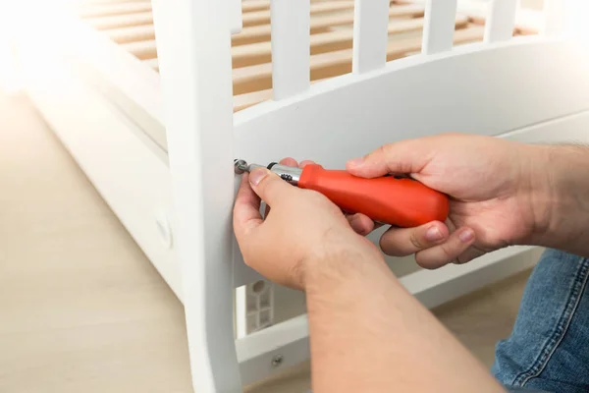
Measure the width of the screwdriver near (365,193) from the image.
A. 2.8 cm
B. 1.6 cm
A
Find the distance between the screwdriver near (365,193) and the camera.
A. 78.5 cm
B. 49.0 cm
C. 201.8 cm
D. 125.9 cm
A
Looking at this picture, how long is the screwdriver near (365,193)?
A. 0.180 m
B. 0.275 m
A
